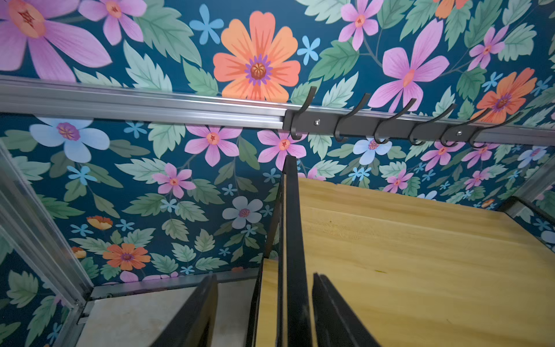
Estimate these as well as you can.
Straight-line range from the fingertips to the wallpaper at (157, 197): 13in.
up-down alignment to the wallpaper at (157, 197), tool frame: Down by 4in.
